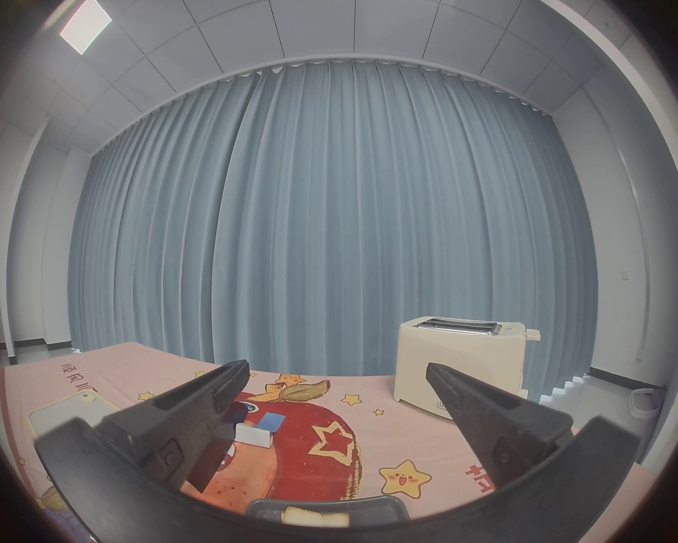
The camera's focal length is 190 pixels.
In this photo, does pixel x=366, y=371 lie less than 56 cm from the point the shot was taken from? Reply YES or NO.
NO
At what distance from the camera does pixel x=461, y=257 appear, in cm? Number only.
92.6
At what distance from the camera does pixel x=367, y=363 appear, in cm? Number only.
90.4
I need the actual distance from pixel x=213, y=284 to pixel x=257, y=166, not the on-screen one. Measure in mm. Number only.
728
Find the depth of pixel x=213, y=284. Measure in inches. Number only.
36.4
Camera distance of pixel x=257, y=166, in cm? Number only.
98.1
